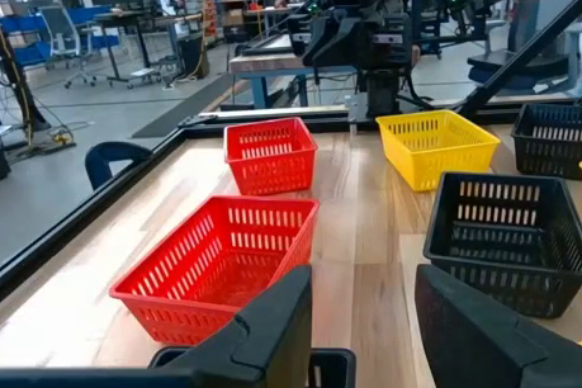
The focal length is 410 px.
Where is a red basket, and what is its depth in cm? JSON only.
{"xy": [241, 241], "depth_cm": 41.0}
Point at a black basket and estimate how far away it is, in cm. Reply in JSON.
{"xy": [559, 146], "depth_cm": 50.3}
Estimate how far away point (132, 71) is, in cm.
483.4
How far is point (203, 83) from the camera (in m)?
4.555
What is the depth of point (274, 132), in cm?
62.4
